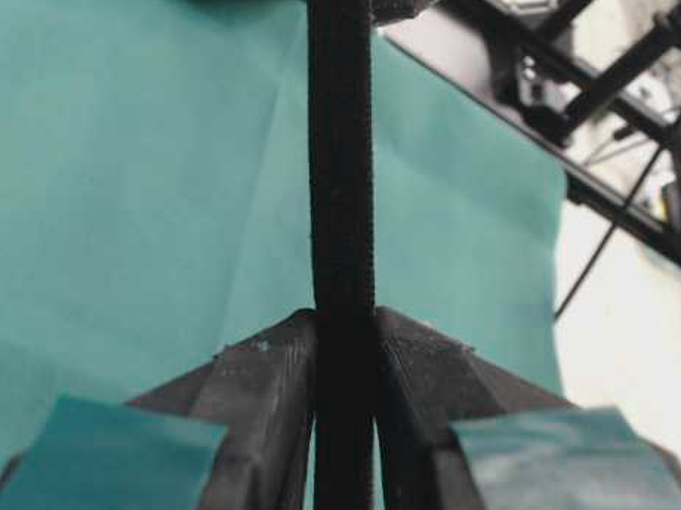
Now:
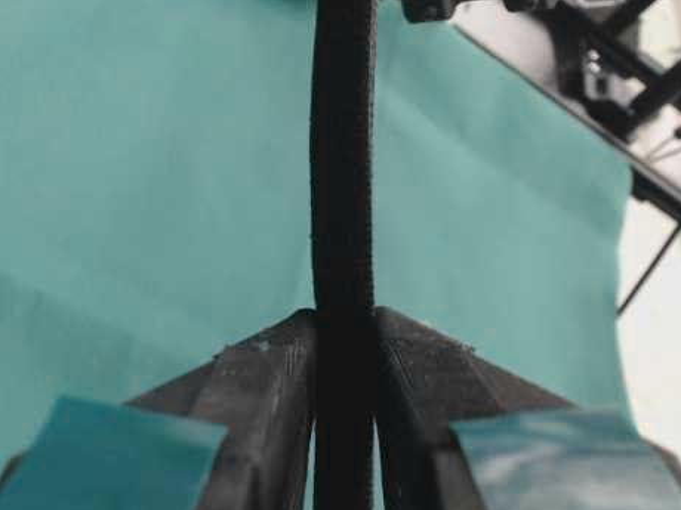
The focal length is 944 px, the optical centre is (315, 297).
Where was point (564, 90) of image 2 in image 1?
[499, 98]
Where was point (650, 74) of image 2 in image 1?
[585, 78]
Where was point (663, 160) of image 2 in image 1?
[601, 163]
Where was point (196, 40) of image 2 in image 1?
[122, 59]
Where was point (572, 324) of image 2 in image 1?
[508, 331]
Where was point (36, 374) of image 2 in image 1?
out of view
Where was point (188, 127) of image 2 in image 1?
[114, 148]
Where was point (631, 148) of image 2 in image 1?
[566, 153]
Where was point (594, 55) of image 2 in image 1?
[529, 61]
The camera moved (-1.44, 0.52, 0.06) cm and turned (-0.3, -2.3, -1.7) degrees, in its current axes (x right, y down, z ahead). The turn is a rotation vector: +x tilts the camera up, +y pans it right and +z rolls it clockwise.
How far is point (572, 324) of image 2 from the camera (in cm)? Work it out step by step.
Same point in image 1: (508, 331)
Lens distortion: small
Corrected for the turn = (508, 331) rotated by (0.3, 2.3, 1.7) degrees = (547, 333)
Parallax in x = 547 - 572 = -25 px
Pixels from centre = 547 - 315 = 232 px
Depth = (focal length · move right - pixels from centre · move ahead) / parallax = (944 · (-1.44) - 232 · 0.06) / (-25) = (-1359.36 - 13.92) / (-25) = -1373.28 / (-25) = 54.9 cm
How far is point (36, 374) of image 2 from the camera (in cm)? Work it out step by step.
Same point in image 1: out of view, so can't triangulate
Estimated depth ≈ 33.6 cm
